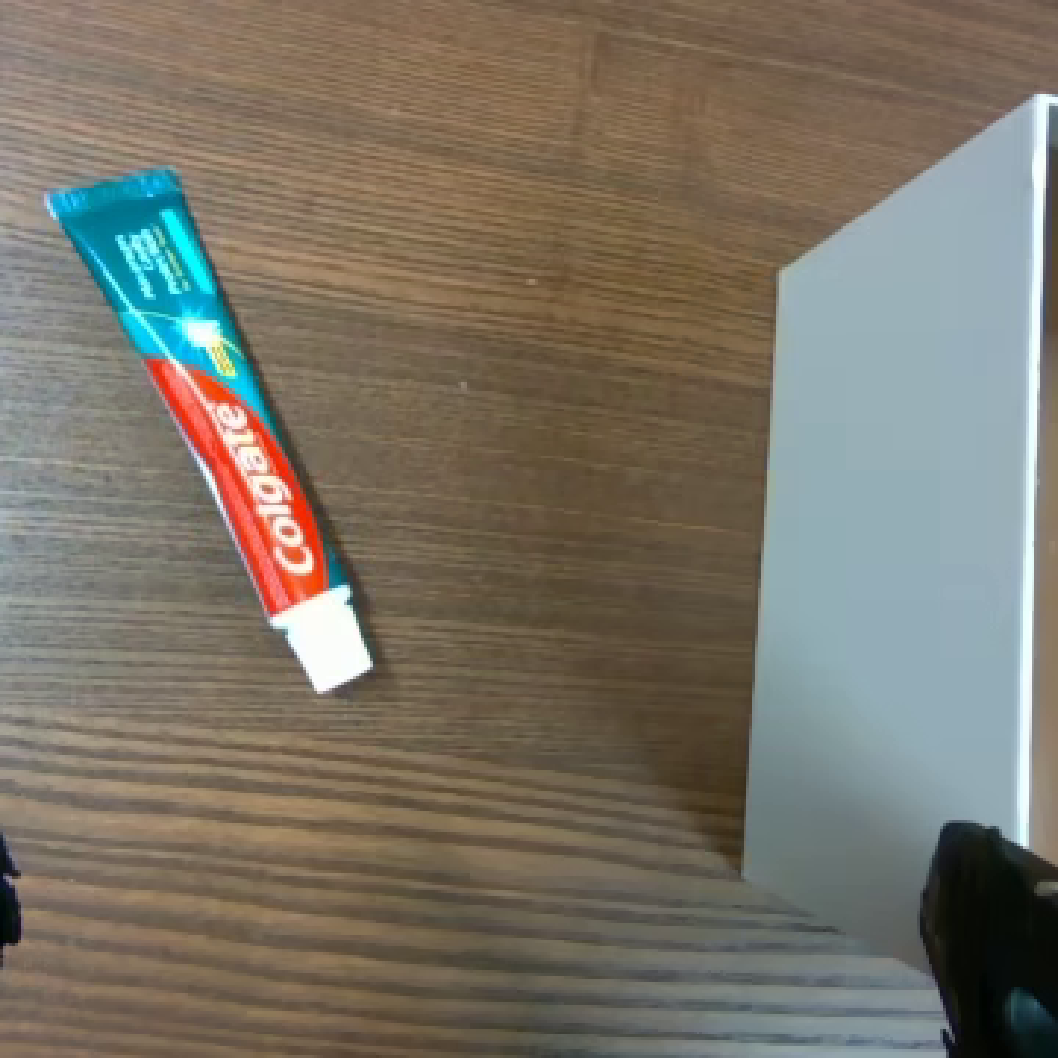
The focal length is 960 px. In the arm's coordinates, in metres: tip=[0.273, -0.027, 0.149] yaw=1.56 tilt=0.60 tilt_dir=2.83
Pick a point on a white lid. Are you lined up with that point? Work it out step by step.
White lid: at (324, 621)
Going straight down, the gripper lands at: (345, 727)
Error right in the picture ≈ -0.007 m
Error up in the picture ≈ 0.027 m
Picture right, in the arm's axes = (cos(yaw), sin(yaw)) = (cos(1.56), sin(1.56)) = (0.011, 1.000)
Picture up, in the arm's axes = (-sin(yaw), cos(yaw)) = (-1.000, 0.011)
Move = error right * picture right + error up * picture up = -0.007 * (0.011, 1.000) + 0.027 * (-1.000, 0.011) = (-0.027, -0.007) m
Target = tip + move = (0.273, -0.027) + (-0.027, -0.007) = (0.246, -0.034) m
Distance to move = sqrt((-0.027)^2 + (-0.007)^2) = 0.028 m
Lined up (within 0.02 m)? 0.028 >= 0.02, so no
